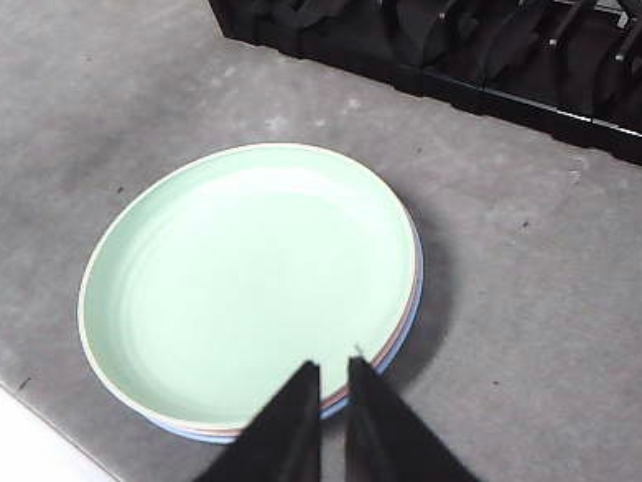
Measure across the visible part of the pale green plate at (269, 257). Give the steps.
Real size ≈ 20.1 cm
Edge pixels: (82, 338), (412, 230)
Size in pixels = √((412 − 82)² + (338 − 230)²) = 347 px
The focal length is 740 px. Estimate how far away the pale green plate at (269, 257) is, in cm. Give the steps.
Depth = focal length × real size ÷ size in pixels = 740 × 20.1 ÷ 347 = 42.9 cm
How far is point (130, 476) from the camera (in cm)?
41.6
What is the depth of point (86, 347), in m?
0.421
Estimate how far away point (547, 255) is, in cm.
43.9
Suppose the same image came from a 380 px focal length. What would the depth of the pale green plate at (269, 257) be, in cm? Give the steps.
Depth = focal length × real size ÷ size in pixels = 380 × 20.1 ÷ 347 = 22.0 cm
